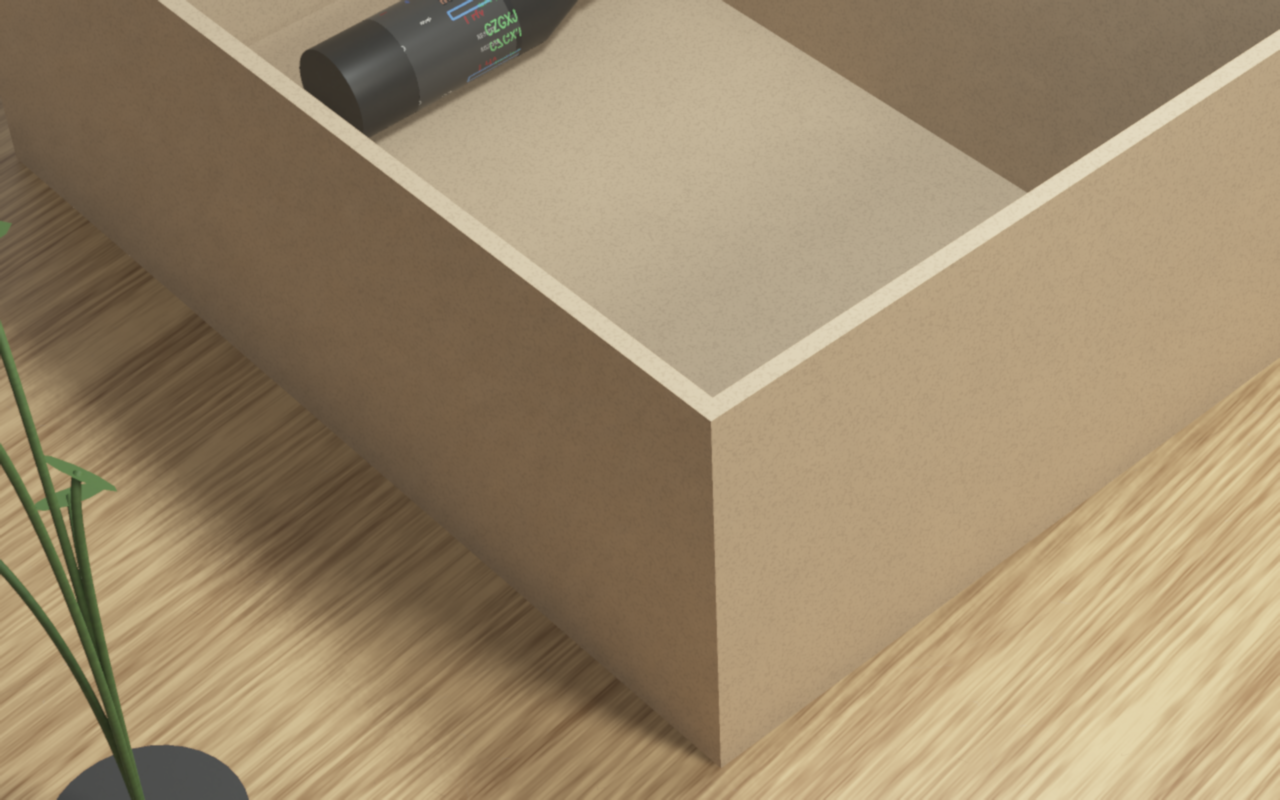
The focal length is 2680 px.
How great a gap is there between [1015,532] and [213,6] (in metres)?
0.59

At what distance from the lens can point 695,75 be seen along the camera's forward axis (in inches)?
61.56

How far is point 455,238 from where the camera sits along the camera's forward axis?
1.15 metres

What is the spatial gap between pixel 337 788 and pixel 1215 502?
1.470 feet

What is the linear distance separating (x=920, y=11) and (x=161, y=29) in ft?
1.41

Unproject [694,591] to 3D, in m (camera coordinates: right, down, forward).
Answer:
(0.023, 0.081, 1.136)

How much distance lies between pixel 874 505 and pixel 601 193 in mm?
377

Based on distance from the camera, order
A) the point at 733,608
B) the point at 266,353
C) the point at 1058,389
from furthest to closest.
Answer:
the point at 266,353, the point at 1058,389, the point at 733,608

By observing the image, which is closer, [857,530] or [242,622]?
[857,530]

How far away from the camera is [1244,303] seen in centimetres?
131.8

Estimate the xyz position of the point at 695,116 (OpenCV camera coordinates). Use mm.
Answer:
(32, -163, 1536)

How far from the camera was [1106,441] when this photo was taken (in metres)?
1.29

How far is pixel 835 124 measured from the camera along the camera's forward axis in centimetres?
152.6

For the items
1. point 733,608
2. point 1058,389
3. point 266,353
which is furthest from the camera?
point 266,353

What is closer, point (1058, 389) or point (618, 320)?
point (1058, 389)

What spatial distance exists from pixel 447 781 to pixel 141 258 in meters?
0.40

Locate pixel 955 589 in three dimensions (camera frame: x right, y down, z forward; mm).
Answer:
(150, 90, 1268)

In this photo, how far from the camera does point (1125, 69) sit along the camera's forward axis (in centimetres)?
136.3

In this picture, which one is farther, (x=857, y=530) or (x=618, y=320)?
(x=618, y=320)

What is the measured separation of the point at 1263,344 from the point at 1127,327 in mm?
142

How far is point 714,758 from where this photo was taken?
1.20 m

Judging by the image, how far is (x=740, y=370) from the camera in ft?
4.54

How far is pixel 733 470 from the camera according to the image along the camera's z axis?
3.544 ft
